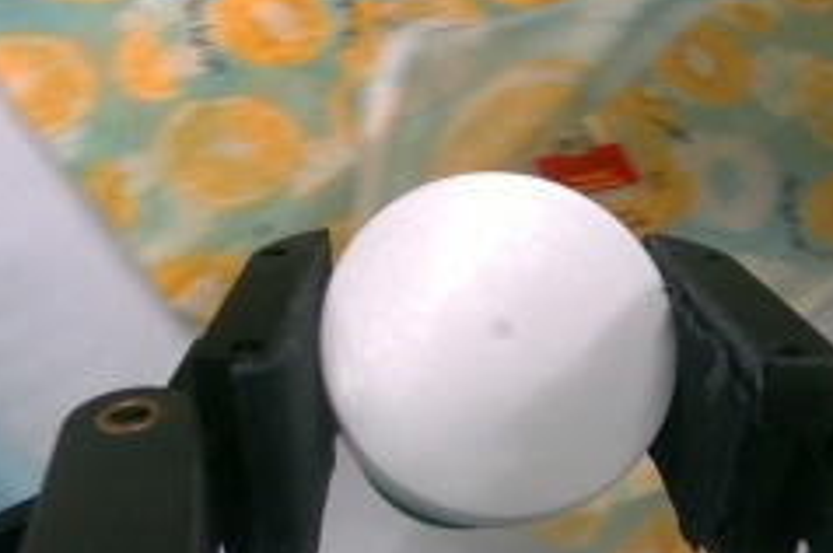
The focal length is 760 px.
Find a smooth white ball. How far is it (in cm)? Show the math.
Location: (498, 337)
Opposite edges: (323, 348), (673, 348)
Span in pixels = 673 - 323 = 350 px
True span ≈ 4.6 cm
Distance = focal length * true span / span in pixels = 760 * 4.6 / 350 = 10.0 cm
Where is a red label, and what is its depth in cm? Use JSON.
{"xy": [596, 169], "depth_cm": 28.4}
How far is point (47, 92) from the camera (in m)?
0.258
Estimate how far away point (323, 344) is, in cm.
9.9
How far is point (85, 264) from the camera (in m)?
0.251
